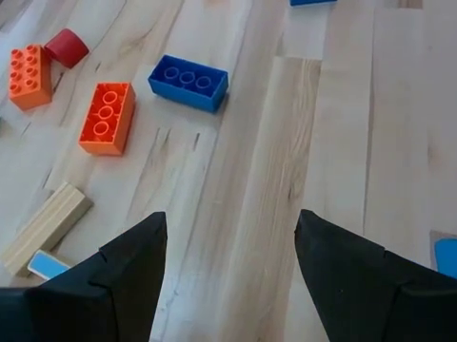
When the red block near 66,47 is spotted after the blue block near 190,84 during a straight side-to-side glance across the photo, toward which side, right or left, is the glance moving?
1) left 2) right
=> 1
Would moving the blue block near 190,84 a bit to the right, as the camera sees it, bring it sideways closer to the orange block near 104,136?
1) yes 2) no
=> 2
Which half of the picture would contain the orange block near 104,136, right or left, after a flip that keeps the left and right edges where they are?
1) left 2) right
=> 1
